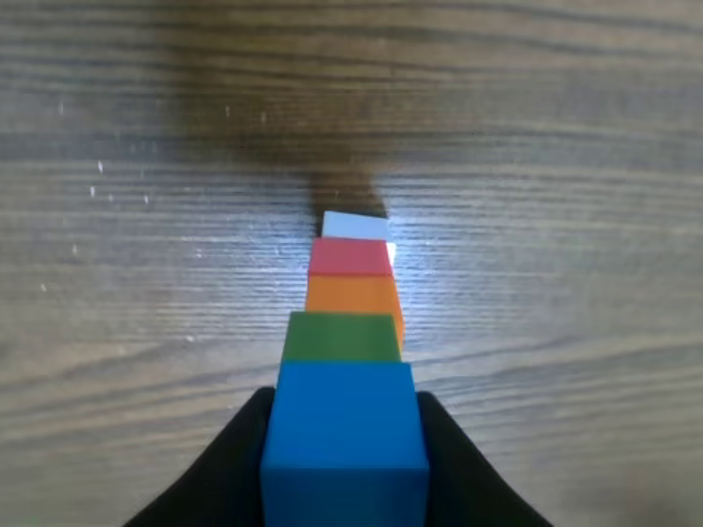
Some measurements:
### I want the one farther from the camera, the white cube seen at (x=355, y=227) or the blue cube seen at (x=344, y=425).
The white cube.

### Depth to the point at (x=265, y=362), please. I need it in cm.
21.8 cm.

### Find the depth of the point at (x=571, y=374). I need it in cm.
22.6 cm.

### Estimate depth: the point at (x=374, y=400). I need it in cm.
8.8 cm.

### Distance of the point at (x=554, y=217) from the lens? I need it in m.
0.194 m.

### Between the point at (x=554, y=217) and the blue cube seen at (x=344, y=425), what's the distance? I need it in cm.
14.6 cm.

